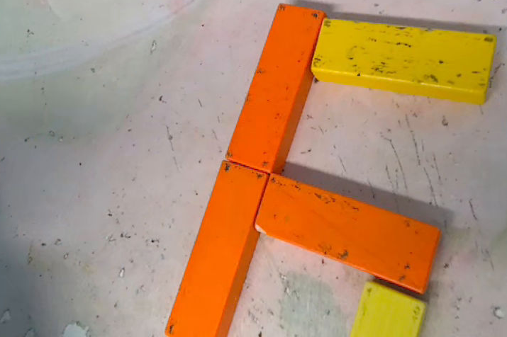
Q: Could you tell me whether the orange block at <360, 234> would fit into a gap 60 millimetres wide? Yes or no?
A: Yes
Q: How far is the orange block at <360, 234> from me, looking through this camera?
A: Roughly 231 millimetres.
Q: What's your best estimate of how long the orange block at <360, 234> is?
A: Roughly 89 millimetres.
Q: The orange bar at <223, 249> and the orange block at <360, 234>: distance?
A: ~72 millimetres
